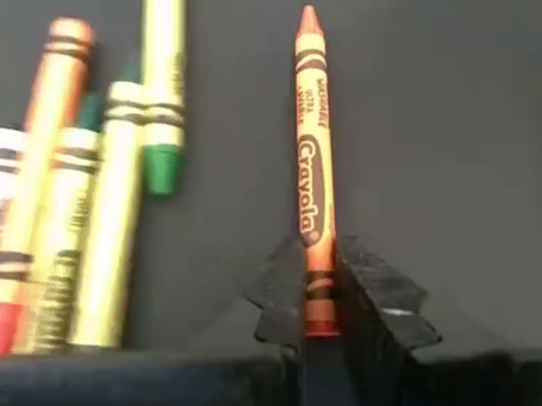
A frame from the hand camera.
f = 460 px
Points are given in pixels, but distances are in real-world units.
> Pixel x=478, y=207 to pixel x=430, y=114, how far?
Somewhere around 1.2 inches.
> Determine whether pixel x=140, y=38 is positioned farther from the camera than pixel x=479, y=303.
Yes
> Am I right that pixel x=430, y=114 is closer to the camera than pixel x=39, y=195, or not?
No
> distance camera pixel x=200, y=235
Looks like 4.6 inches.
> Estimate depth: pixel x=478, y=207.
That's 4.7 inches.
